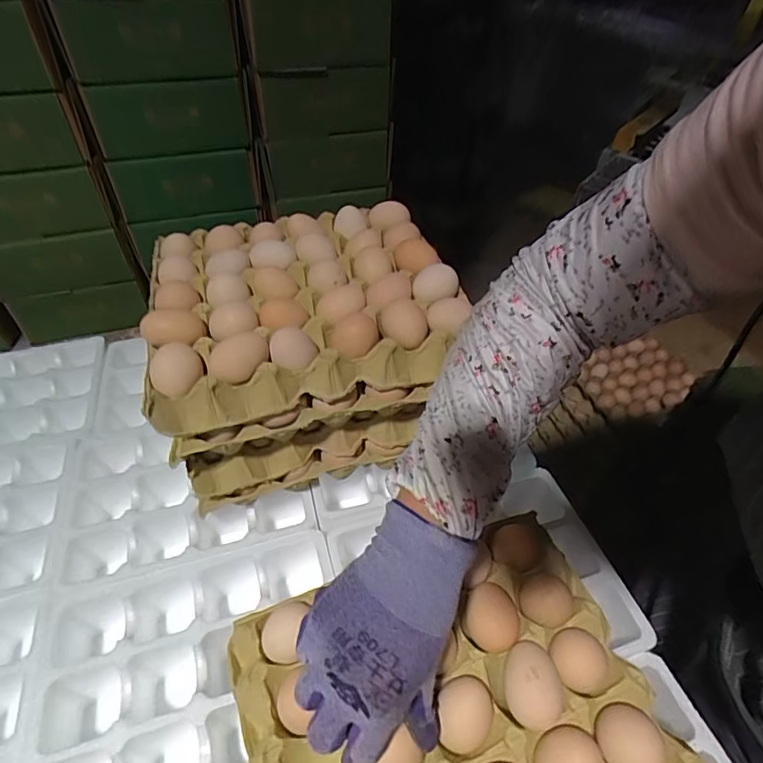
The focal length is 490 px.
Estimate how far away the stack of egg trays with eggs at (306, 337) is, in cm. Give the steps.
Opposite edges: (143, 316), (469, 314)
Real size ≈ 35.5 cm
Size in the image = √((469 - 143)² + (316 - 314)²) = 326 px
Distance from the camera = focal length × real size / size in the image = 490 × 35.5 / 326 = 53.4 cm
